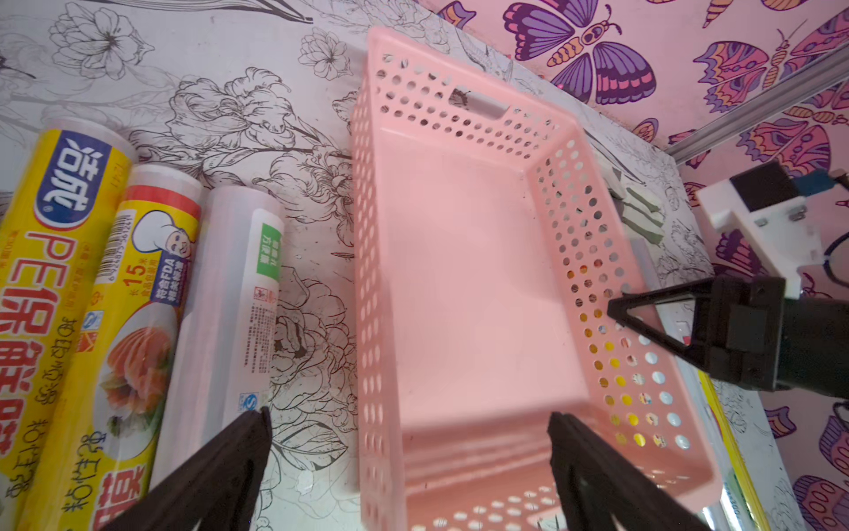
Q: Looking at the gripper, is the pink basket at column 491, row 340 off to its left or its right?
A: right
Q: Quick one: fingertip distance to the white roll at column 225, row 344? Measure in cm.
A: about 12.1 centimeters
Q: depth from camera for the pink basket
Measure in cm.
A: about 27.5 centimeters
